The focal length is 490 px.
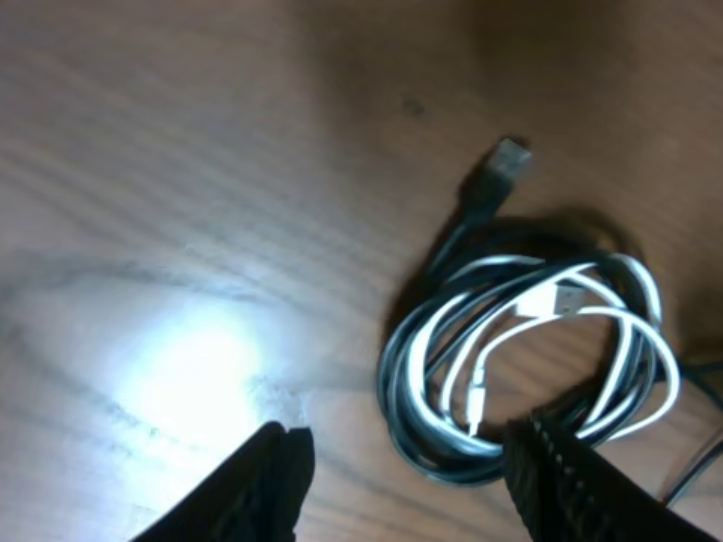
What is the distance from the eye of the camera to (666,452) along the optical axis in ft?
0.799

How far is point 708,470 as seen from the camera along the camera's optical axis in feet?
0.822

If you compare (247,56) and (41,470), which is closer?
(247,56)

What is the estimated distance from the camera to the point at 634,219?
20.1 centimetres

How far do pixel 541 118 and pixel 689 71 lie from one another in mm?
65

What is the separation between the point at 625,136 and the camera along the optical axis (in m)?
0.190

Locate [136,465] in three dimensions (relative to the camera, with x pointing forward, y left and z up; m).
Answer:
(0.211, 0.093, -0.081)

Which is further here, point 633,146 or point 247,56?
point 633,146

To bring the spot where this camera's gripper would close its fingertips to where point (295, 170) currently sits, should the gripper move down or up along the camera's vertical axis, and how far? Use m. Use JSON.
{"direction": "up", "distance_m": 0.070}

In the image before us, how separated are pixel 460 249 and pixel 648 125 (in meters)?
0.092

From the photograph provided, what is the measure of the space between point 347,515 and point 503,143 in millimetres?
182

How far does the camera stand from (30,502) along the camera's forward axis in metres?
0.210

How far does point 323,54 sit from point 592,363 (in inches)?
6.98

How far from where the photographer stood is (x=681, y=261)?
21.0cm

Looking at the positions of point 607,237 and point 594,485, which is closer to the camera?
point 594,485

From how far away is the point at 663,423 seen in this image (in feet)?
0.778

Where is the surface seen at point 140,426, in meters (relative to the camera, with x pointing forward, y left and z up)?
(0.205, 0.089, -0.063)

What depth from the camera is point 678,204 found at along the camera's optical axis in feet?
0.659

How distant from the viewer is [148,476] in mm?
213

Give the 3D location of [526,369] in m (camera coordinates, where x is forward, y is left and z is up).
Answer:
(0.218, -0.076, -0.045)

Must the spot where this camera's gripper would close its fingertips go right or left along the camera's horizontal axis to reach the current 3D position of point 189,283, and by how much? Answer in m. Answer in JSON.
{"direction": "left", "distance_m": 0.072}

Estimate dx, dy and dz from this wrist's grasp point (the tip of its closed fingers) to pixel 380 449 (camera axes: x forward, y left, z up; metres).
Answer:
(0.127, -0.001, -0.047)

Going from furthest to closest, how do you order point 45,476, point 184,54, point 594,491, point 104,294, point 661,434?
1. point 661,434
2. point 45,476
3. point 104,294
4. point 184,54
5. point 594,491

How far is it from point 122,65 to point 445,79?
0.355 feet

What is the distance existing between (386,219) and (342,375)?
0.227ft

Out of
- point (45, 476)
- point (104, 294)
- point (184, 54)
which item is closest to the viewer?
point (184, 54)

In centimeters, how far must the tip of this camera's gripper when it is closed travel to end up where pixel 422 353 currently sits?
10.1
